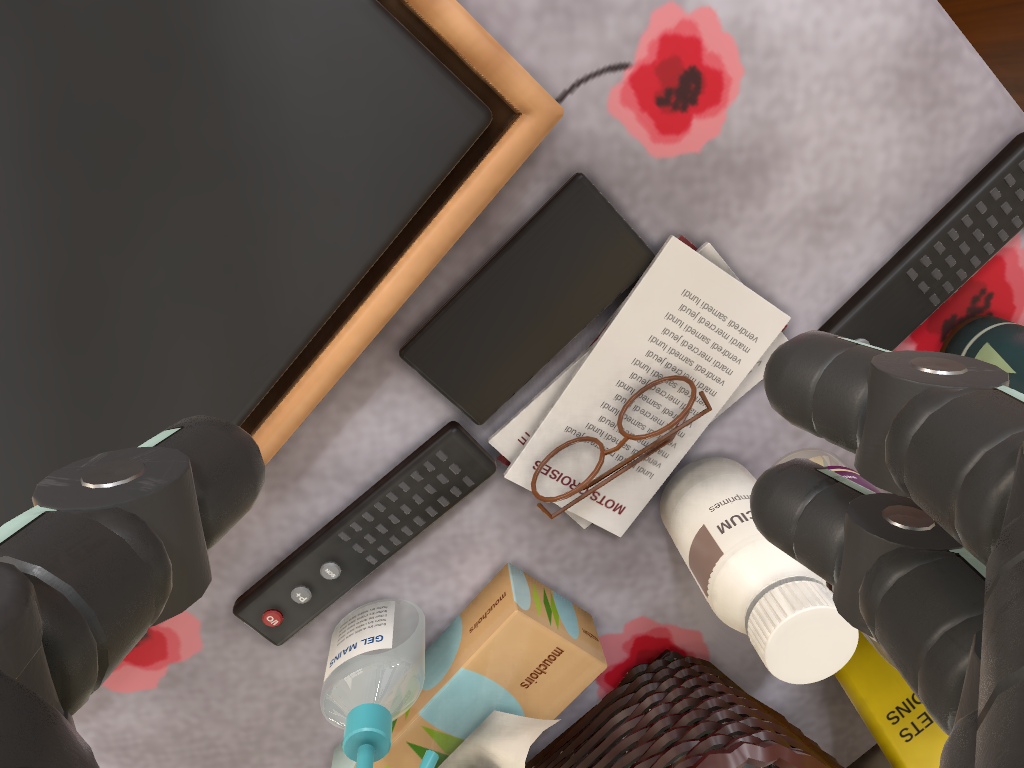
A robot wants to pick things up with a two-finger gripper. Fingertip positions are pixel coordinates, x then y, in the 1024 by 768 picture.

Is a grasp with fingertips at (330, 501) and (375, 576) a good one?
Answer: Yes

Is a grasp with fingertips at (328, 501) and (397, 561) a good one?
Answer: Yes

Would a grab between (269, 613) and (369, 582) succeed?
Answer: No

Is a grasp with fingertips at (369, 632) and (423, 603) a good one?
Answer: No

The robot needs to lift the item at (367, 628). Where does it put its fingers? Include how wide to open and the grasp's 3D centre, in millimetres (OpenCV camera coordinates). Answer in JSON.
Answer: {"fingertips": [[354, 592], [365, 658]], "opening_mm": 58, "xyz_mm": [-106, 170, 486]}

